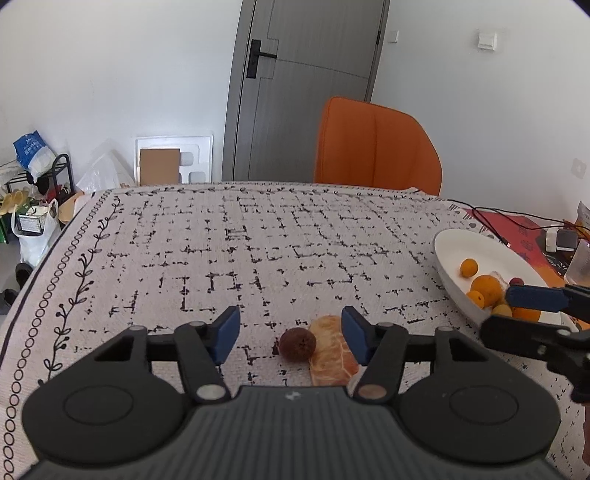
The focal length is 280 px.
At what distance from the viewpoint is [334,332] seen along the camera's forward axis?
0.635ft

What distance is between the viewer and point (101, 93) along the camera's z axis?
43.50 inches

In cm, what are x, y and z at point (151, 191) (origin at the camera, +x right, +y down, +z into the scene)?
(-21.4, -7.3, 36.7)

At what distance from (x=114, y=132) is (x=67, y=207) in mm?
512

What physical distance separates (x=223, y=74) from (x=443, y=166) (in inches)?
49.11

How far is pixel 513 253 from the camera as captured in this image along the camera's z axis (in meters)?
0.314

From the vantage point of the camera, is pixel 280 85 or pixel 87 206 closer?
pixel 87 206

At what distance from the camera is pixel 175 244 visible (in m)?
0.270

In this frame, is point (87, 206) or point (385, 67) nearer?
point (87, 206)

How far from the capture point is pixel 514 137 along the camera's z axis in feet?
2.380

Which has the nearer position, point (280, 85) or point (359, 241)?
point (359, 241)

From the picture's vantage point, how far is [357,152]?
28.82 inches

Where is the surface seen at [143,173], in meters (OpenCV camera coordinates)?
(-0.882, -0.393, 1.392)

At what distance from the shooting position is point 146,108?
1260 millimetres

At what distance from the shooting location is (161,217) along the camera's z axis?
0.311 metres

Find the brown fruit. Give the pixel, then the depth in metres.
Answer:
[297, 344], 0.175 metres

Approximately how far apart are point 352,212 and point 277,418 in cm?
36.4

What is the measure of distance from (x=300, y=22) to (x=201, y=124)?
0.840 meters
